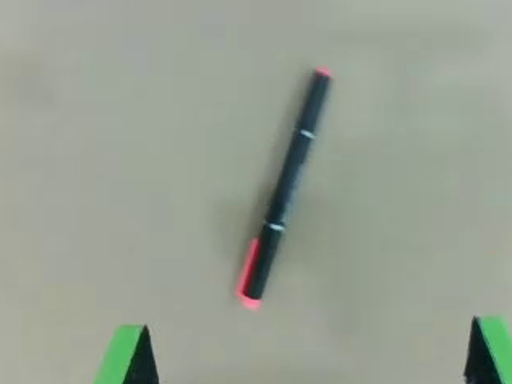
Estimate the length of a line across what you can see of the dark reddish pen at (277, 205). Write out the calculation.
True size ≈ 13.3 cm
Edge pixels: (244, 303), (324, 68)
Apparent size = √((324 - 244)² + (303 - 68)²) = 248 px
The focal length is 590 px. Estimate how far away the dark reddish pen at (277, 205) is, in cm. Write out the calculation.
Depth = focal length · true size / apparent size = 590 · 13.3 / 248 = 31.6 cm
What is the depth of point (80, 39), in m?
0.295
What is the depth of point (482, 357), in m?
0.122
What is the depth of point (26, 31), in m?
0.291
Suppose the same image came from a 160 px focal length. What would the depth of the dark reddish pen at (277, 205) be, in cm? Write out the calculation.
Depth = focal length · true size / apparent size = 160 · 13.3 / 248 = 8.6 cm
